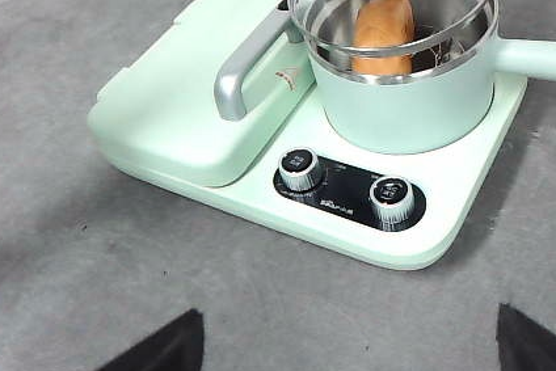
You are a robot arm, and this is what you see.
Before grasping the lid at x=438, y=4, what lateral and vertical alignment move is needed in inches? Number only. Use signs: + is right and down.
(+2.8, -1.4)

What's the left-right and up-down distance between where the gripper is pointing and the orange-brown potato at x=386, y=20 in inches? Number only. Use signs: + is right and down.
(+1.2, -1.0)

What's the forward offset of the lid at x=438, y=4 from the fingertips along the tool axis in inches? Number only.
15.6

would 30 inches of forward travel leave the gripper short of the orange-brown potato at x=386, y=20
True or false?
False.

